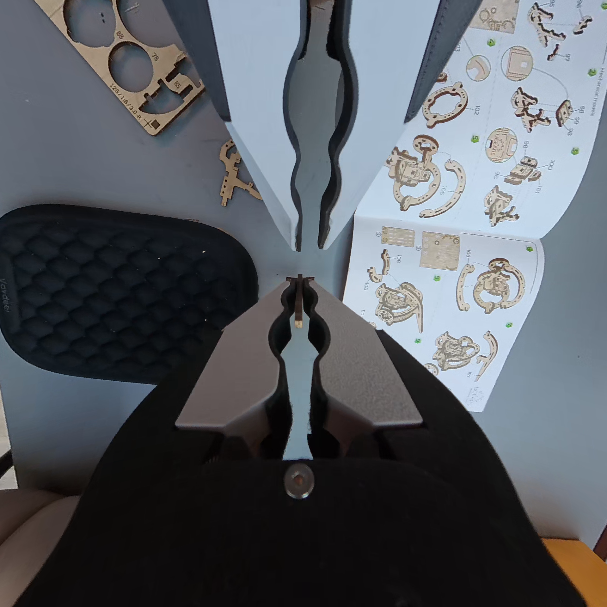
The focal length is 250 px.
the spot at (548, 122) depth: 6 in
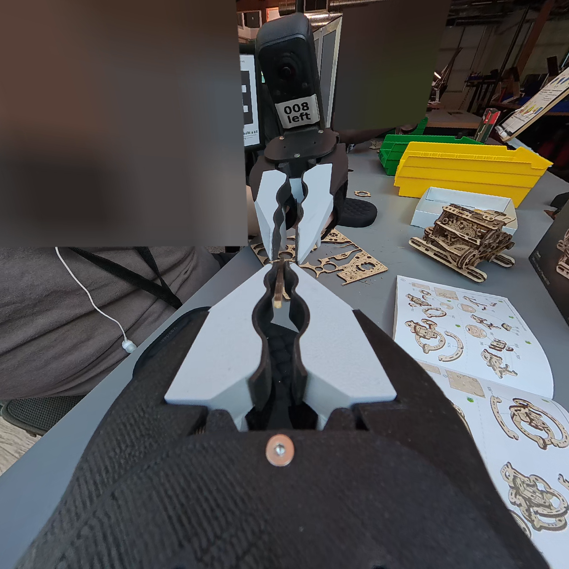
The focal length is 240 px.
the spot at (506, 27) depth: 187 in
